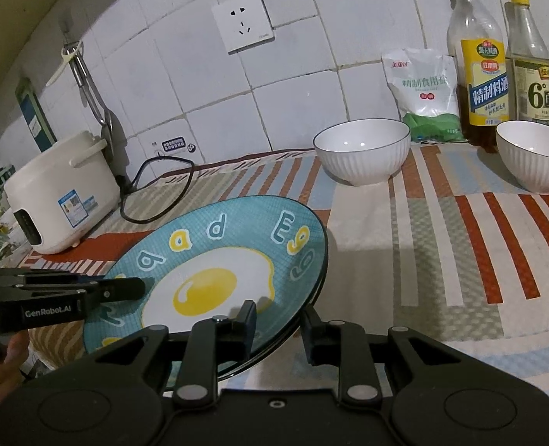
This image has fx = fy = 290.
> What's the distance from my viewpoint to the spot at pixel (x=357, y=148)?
The depth is 36.7 cm.
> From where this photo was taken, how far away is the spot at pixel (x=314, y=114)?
Looks like 46.4 cm.
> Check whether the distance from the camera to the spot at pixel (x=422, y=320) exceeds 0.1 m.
Yes
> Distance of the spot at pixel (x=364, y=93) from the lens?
41.7 cm.
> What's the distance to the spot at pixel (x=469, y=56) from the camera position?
That's 27.4 cm.
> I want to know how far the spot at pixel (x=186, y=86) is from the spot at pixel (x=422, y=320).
They're about 53.1 cm apart.
